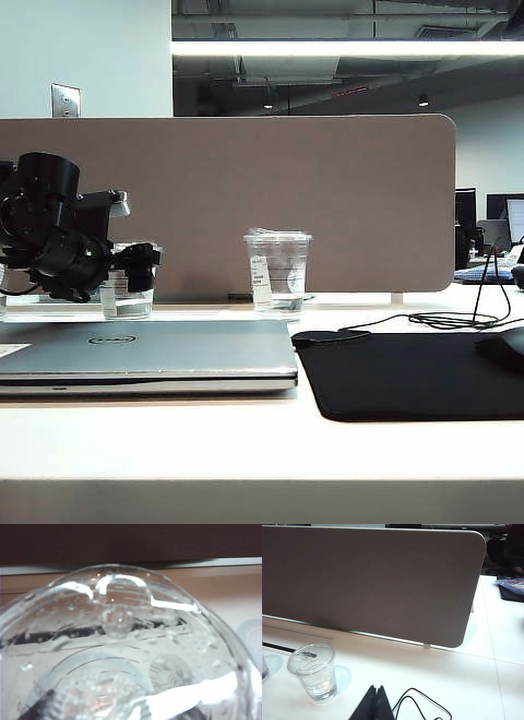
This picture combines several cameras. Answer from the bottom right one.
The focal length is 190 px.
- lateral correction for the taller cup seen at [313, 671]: left
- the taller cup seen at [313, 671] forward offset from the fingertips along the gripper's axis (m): 0.20
